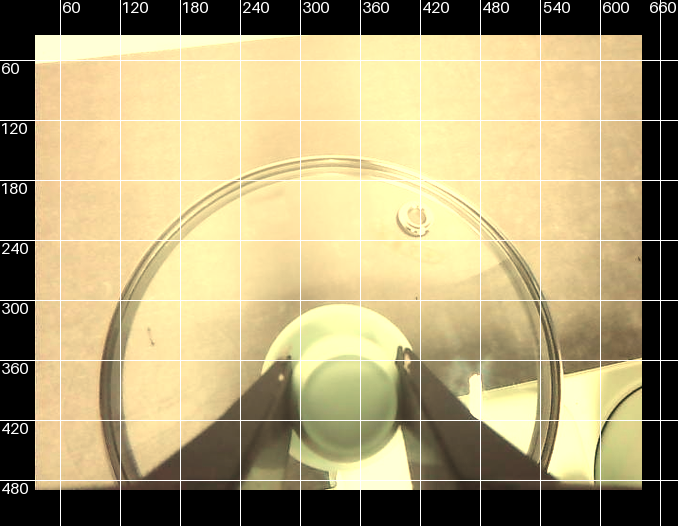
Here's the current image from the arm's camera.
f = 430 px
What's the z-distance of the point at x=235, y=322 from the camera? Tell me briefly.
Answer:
Maybe 37.2 cm.
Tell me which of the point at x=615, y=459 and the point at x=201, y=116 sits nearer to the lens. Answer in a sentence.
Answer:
That would be the point at x=615, y=459.
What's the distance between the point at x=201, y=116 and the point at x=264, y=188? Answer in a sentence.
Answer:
They're about 29.9 cm apart.
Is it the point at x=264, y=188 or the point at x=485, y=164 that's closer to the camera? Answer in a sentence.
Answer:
Pretty sure it's the point at x=264, y=188.
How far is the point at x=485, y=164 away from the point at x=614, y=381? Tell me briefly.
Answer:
Looks like 22.4 cm.
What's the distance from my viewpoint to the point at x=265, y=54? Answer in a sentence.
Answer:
The depth is 44.4 cm.
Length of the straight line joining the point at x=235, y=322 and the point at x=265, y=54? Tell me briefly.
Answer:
Estimated: 27.6 cm.
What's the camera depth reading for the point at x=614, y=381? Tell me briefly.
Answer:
Looks like 32.9 cm.
